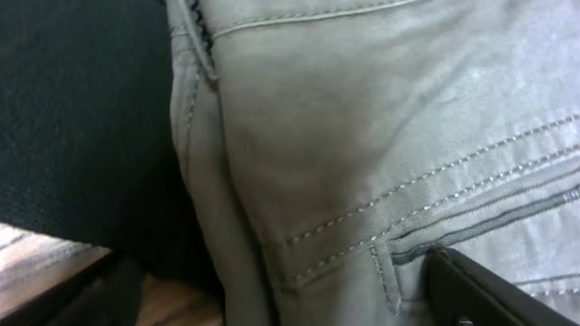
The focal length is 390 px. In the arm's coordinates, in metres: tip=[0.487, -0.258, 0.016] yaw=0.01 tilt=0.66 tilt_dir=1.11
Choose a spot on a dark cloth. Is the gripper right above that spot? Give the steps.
Dark cloth: at (42, 153)
Spot straight below the gripper: (278, 265)
Error right in the picture: about -0.059 m
Error up in the picture: about 0.028 m
Picture right, in the arm's axes = (cos(yaw), sin(yaw)) = (cos(0.01), sin(0.01)) = (1.000, 0.010)
Picture up, in the arm's axes = (-sin(yaw), cos(yaw)) = (-0.010, 1.000)
Move = error right * picture right + error up * picture up = -0.059 * (1.000, 0.010) + 0.028 * (-0.010, 1.000) = (-0.059, 0.027) m
New position = tip + move = (0.487, -0.258) + (-0.059, 0.027) = (0.428, -0.231) m
Length of the move = sqrt((-0.059)^2 + 0.027^2) = 0.065 m
Lined up (within 0.02 m)? 0.065 >= 0.02, so no
